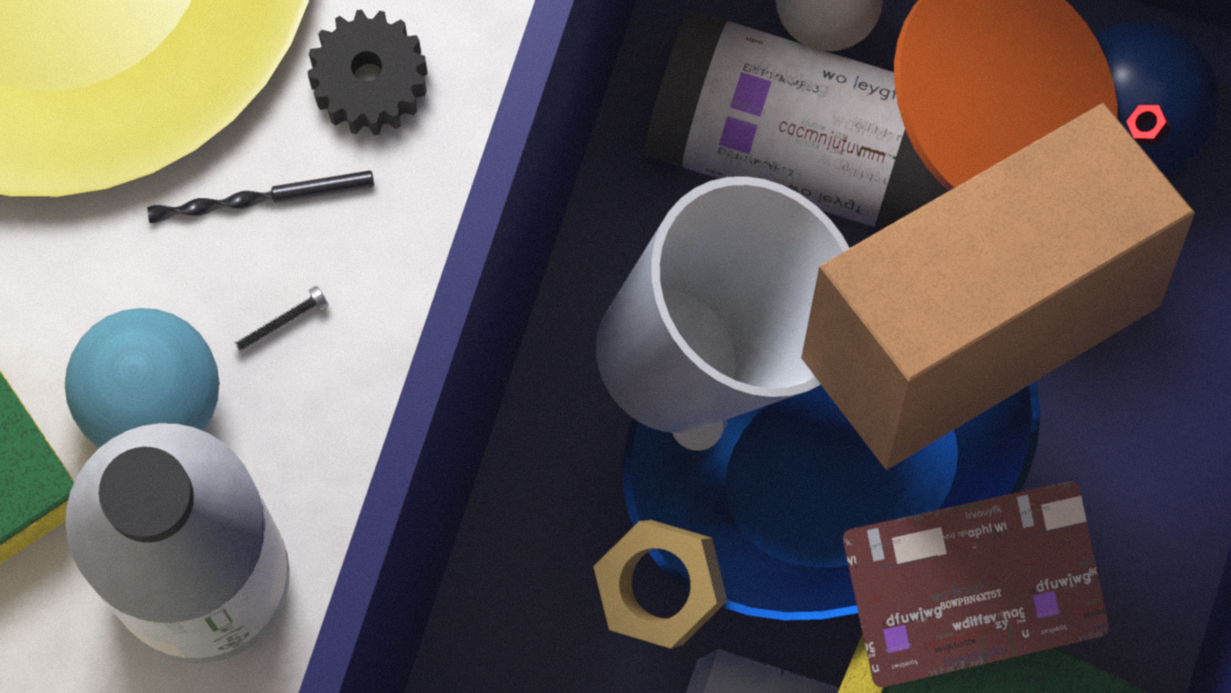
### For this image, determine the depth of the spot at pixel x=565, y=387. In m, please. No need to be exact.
About 1.5 m.

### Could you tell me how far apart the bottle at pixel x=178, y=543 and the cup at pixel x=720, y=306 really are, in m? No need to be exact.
Just about 0.2 m.

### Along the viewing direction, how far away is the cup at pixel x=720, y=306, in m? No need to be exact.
1.4 m from the camera.

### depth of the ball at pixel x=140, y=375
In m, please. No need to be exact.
1.4 m.

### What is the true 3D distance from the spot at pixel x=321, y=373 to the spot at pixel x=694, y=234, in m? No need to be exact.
roughly 0.2 m

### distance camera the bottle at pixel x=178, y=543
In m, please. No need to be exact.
It's roughly 1.3 m from the lens.

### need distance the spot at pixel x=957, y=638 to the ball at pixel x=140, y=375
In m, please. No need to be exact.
Somewhere around 0.3 m.

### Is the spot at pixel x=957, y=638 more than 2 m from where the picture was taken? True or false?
False

